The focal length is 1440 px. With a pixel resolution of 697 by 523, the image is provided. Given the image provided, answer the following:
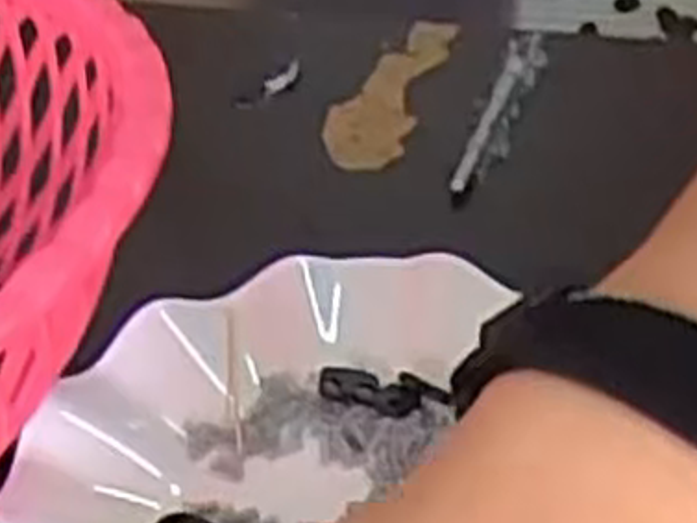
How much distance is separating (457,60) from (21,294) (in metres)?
0.333

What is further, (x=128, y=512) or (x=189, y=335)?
(x=189, y=335)

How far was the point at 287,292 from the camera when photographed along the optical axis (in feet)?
1.506

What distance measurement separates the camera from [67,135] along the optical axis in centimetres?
46.1

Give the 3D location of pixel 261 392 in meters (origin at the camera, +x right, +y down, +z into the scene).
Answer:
(-0.026, 0.039, 0.434)

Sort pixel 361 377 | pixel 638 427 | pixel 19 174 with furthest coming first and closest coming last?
pixel 19 174, pixel 361 377, pixel 638 427

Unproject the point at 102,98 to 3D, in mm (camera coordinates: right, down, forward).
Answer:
(-75, -49, 436)

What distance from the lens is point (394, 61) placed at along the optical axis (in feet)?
2.027

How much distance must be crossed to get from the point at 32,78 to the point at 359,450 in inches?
6.60

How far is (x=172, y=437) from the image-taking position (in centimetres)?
42.4

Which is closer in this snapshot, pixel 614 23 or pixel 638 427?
pixel 638 427

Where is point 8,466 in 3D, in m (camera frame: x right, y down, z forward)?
(-0.092, 0.056, 0.394)

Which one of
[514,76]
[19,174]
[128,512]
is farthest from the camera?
[514,76]

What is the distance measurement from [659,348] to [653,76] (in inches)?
14.40

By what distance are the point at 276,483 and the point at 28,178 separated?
0.142m

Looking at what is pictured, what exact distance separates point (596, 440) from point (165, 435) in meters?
0.217

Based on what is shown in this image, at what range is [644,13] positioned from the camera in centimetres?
114.4

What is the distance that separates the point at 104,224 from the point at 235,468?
98 mm

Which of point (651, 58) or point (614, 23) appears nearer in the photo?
point (651, 58)

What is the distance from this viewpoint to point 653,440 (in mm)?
229

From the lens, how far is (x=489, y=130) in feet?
1.850

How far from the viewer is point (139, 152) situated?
0.373m

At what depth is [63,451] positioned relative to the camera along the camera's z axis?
40.9 cm
